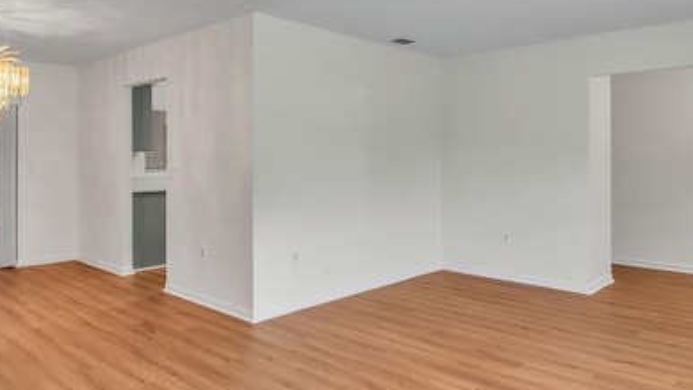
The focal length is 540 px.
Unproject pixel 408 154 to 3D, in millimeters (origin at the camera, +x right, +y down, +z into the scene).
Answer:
(657, -462, 6071)

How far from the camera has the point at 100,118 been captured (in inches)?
237

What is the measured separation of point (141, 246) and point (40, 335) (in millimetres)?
2272

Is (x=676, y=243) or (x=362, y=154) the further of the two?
(x=676, y=243)

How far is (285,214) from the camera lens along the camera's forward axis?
4.56 meters

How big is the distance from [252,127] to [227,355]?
1.76 metres

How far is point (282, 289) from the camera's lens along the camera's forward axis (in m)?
4.56

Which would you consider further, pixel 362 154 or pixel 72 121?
pixel 72 121

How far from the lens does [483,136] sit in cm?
627

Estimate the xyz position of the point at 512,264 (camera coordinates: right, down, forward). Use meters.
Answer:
(1.74, 0.73, 6.14)

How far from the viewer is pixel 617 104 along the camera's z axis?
7.02 metres

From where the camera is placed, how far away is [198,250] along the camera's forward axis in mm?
4772

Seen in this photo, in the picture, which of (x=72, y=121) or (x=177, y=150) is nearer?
(x=177, y=150)

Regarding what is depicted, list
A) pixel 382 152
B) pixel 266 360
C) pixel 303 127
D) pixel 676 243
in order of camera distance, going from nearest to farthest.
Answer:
1. pixel 266 360
2. pixel 303 127
3. pixel 382 152
4. pixel 676 243

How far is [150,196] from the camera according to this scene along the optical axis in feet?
20.0

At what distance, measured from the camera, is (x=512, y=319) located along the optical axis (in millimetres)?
4694

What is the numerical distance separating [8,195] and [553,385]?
19.4 feet

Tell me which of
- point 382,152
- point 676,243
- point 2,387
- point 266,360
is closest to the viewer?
point 2,387

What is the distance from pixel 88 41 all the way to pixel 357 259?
3.44 meters

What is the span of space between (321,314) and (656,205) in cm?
446

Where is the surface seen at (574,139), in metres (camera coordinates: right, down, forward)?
(2.21, -0.56, 5.65)

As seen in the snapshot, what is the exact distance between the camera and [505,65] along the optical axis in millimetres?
6051

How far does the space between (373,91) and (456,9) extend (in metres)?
1.38
